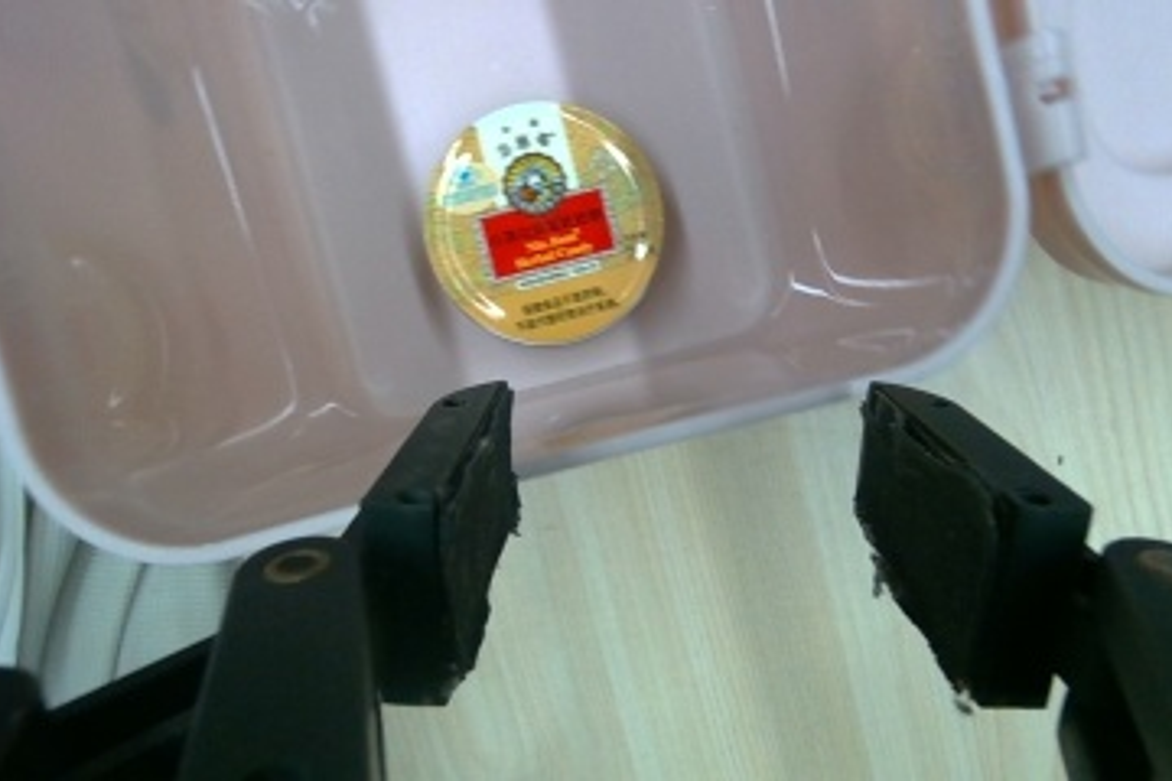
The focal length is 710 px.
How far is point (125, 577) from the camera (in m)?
0.304
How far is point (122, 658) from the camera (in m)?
0.307
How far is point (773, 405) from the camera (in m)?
0.100
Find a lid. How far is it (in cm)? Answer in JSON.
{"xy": [1163, 89], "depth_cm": 14.2}
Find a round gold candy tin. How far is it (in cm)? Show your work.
Location: (545, 203)
Endpoints: (543, 102), (543, 343)
Apparent size = 343 - 102 = 241 px
Actual size ~ 6.9 cm
Distance from the camera = focal length * actual size / apparent size = 710 * 6.9 / 241 = 20.3 cm
